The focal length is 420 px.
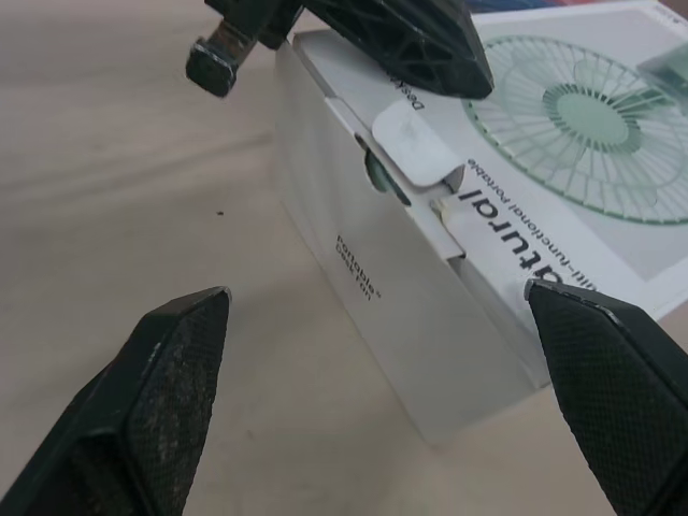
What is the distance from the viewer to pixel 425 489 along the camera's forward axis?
5.92 inches

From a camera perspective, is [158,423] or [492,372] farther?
[492,372]

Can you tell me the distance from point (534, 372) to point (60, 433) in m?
0.098

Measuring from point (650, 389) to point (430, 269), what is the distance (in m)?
0.068

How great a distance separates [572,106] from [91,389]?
0.185 m

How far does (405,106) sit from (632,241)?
8.5cm

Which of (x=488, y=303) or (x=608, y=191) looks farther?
(x=608, y=191)

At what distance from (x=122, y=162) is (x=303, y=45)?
4.33 inches

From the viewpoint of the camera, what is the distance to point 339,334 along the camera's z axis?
177mm

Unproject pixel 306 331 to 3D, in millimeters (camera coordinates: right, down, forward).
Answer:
(-15, 30, 175)

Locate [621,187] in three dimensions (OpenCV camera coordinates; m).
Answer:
(0.097, -0.025, 0.144)

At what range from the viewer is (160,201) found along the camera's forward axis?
196mm

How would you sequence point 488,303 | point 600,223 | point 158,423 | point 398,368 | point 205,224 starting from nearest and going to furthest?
point 158,423, point 488,303, point 600,223, point 398,368, point 205,224

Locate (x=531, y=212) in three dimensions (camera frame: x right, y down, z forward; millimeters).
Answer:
(58, -14, 129)

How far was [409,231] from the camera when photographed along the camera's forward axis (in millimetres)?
128

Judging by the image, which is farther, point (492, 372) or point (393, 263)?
point (393, 263)

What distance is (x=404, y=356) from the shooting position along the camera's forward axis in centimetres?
15.5

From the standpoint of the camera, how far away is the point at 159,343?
68 millimetres

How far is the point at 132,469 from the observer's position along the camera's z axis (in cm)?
5.8

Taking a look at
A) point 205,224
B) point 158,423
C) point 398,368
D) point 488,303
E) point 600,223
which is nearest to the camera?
point 158,423

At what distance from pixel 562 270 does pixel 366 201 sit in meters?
0.065

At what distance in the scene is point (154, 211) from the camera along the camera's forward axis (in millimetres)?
193

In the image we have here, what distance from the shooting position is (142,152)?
0.210m
